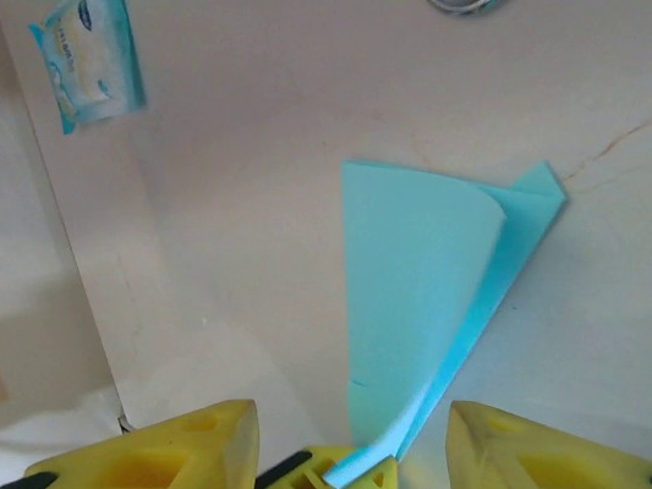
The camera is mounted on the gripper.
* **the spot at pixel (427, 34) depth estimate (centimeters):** 14.7
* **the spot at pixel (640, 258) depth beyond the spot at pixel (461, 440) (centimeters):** 3.4
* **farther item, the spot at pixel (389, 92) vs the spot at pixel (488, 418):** spot at pixel (389, 92)
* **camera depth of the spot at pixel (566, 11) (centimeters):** 11.5
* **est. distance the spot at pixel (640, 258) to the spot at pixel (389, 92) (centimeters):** 9.3
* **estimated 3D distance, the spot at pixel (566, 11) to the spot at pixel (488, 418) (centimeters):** 9.9
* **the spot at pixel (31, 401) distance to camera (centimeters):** 62.0
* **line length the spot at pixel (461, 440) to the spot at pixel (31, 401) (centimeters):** 69.0
